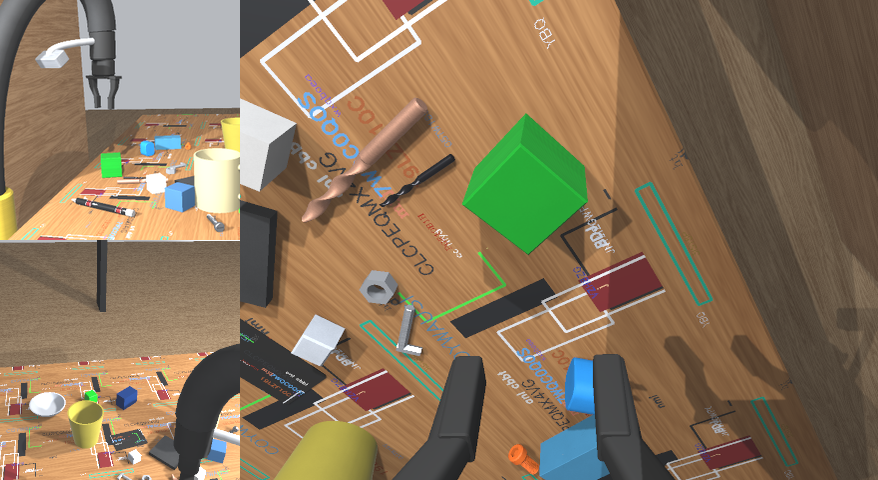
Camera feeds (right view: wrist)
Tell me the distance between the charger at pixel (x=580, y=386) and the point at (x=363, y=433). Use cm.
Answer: 20 cm
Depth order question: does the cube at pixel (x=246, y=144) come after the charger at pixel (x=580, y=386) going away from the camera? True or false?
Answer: false
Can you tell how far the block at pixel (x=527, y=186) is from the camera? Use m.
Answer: 0.24 m
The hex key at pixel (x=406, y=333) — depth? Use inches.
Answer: 13 in
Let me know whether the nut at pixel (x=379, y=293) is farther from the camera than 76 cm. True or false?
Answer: false
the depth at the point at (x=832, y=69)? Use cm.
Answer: 68 cm
